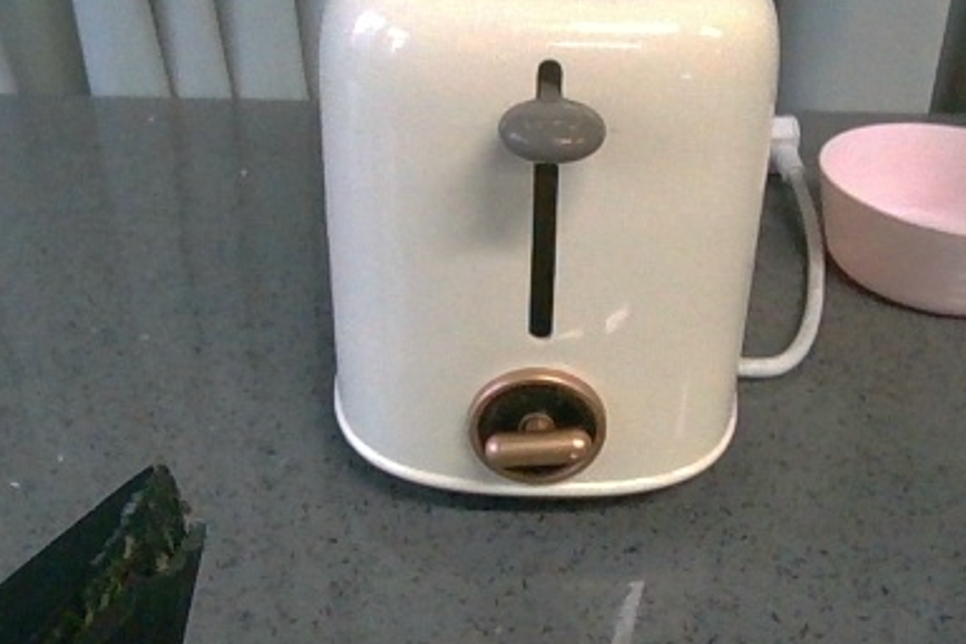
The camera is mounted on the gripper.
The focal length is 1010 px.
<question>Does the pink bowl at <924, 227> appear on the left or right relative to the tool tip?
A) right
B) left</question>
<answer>A</answer>
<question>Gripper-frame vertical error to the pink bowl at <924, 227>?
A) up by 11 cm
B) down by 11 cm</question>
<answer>B</answer>
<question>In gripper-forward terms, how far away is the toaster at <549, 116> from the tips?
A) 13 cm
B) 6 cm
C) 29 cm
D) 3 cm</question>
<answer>A</answer>
